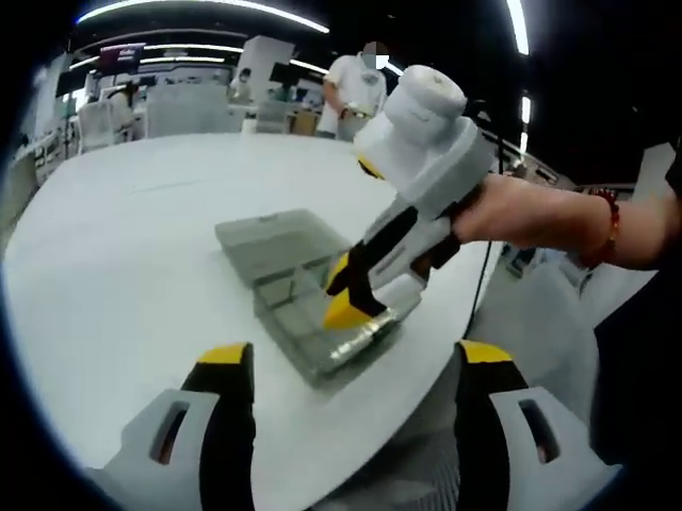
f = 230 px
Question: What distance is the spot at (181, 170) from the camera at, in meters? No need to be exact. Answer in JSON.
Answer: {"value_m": 0.44}

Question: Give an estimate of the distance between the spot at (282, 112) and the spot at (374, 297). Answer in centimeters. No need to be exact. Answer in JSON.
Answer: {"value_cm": 327}

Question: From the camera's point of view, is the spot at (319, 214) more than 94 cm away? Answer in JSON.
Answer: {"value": false}

